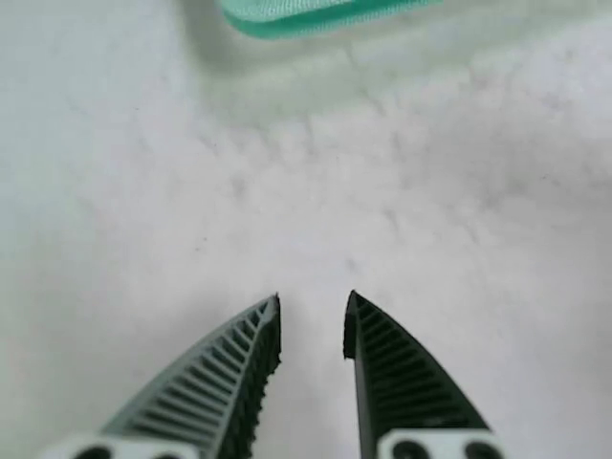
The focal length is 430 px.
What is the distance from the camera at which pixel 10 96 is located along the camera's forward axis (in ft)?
0.668

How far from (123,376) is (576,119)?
0.184 meters

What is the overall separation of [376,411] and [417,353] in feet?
0.067

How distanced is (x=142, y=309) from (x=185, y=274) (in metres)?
0.021

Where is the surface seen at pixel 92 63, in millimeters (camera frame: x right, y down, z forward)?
(-97, -76, 198)

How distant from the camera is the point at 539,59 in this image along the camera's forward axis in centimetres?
15.8

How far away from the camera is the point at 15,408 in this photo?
16.3cm

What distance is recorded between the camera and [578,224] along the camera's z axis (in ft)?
0.466

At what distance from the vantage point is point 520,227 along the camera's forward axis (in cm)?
14.5

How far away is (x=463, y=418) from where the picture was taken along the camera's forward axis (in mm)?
83

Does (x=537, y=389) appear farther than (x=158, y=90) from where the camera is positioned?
No

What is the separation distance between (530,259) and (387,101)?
76 millimetres

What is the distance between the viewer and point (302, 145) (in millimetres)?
167

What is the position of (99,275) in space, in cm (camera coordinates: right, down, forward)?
(-8.0, 1.8, 17.0)

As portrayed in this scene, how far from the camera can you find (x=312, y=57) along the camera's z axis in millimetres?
176

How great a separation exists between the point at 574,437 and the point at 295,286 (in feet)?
0.316

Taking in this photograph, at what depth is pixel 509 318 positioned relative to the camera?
13.9cm

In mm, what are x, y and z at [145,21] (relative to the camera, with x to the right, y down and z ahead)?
(-73, -95, 199)
